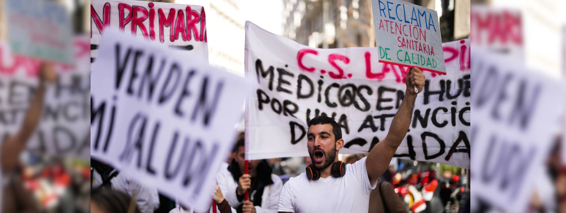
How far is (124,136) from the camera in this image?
2.19 meters

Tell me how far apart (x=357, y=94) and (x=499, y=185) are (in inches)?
142

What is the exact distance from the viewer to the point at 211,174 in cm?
205

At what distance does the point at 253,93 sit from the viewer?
4.48 meters

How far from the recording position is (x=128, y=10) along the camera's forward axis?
14.7 feet

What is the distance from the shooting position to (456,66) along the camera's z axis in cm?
450

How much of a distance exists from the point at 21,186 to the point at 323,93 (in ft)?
12.7

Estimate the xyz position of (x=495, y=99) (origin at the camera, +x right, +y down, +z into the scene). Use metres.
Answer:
(0.55, -0.02, 1.22)

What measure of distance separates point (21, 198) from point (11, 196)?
21 mm

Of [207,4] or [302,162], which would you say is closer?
[302,162]

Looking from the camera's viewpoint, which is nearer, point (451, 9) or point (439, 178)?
point (439, 178)

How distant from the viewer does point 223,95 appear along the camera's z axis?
2.14 meters

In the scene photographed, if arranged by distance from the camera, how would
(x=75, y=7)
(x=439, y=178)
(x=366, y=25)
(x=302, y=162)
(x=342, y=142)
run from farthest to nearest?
(x=366, y=25) → (x=302, y=162) → (x=439, y=178) → (x=342, y=142) → (x=75, y=7)

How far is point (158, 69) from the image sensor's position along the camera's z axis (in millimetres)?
2223

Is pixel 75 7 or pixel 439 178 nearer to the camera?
pixel 75 7

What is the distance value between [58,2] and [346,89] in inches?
153

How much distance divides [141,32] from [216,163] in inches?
112

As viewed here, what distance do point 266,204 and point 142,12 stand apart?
7.33 ft

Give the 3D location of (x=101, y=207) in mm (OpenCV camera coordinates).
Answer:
(-812, 454, 2119)

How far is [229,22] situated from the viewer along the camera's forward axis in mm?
44469

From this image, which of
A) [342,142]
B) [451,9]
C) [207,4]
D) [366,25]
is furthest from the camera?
[207,4]

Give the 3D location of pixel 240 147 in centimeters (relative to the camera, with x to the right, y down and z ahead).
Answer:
(-46, 44, 508)

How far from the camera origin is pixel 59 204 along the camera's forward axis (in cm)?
111
